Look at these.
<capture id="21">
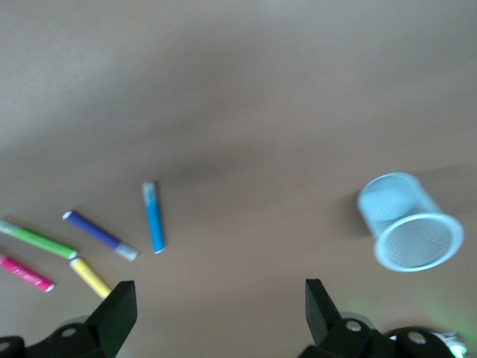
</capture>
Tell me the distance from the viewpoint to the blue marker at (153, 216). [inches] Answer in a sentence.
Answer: I'd estimate 17.6 inches.
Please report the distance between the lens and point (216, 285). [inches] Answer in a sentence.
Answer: It's about 21.2 inches away.
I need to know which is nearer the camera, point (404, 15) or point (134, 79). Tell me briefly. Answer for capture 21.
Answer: Point (404, 15).
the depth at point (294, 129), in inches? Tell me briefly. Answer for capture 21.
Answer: About 14.6 inches.
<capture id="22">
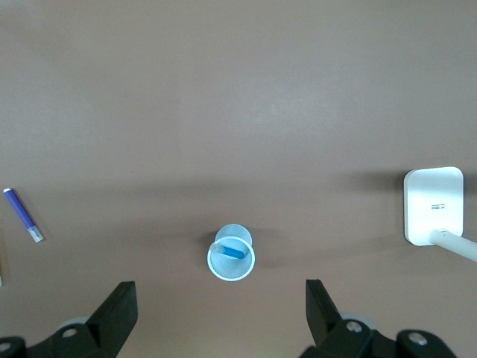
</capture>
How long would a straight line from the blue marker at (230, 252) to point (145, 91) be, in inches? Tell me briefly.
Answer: Around 14.9 inches.
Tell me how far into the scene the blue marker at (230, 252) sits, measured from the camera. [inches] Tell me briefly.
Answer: Depth: 23.6 inches.
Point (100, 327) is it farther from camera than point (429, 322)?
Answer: no
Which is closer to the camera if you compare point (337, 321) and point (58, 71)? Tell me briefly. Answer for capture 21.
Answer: Point (337, 321), I think.
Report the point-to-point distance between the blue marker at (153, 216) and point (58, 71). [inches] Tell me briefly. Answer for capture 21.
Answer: ~9.1 inches
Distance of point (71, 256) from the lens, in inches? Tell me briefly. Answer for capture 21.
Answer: Close to 19.9 inches.
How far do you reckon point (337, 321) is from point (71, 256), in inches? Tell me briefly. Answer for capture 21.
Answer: Close to 20.7 inches.
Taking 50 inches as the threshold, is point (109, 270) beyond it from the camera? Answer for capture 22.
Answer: no
